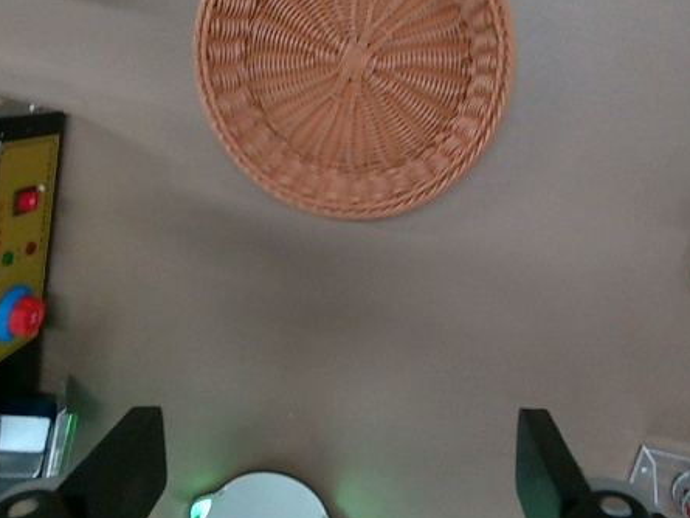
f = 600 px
- the spot at 61,140 depth from viewpoint: 25 inches
- the spot at 36,0 vs the spot at 279,422 closest: the spot at 36,0
- the spot at 127,486 distance from viewpoint: 5 inches
- the spot at 434,458 distance from lens: 28 inches
